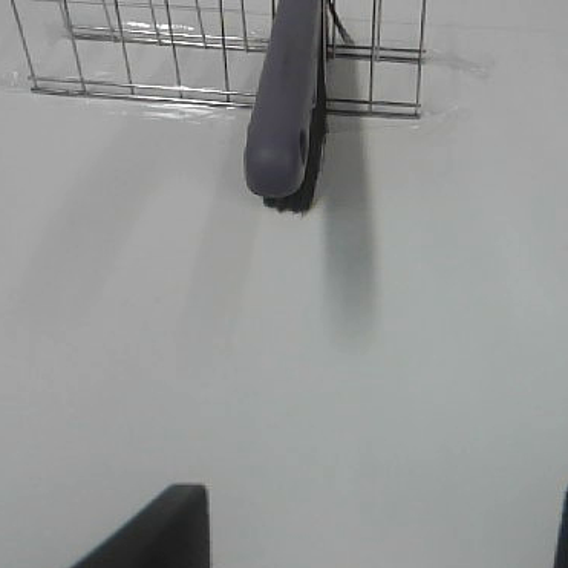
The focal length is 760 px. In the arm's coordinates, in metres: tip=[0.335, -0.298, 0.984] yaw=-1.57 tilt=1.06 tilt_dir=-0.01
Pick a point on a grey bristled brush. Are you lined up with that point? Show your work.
Grey bristled brush: pixel (285, 106)
Where the gripper would land if lowered straight down: below the picture
Offset right in the picture ≈ -0.042 m
Offset up in the picture ≈ 0.278 m
Picture right, in the arm's axes = (cos(yaw), sin(yaw)) = (cos(-1.57), sin(-1.57)) = (0.001, -1.000)
Picture up, in the arm's axes = (-sin(yaw), cos(yaw)) = (1.000, 0.001)
Move = offset right × picture right + offset up × picture up = -0.042 × (0.001, -1.000) + 0.278 × (1.000, 0.001) = (0.278, 0.042) m
Goal = tip + move = (0.335, -0.298) + (0.278, 0.042) = (0.613, -0.256) m
Distance to move = √(0.278² + 0.042²) = 0.281 m
Lined up (within 0.02 m)? 0.281 ≥ 0.02, so no
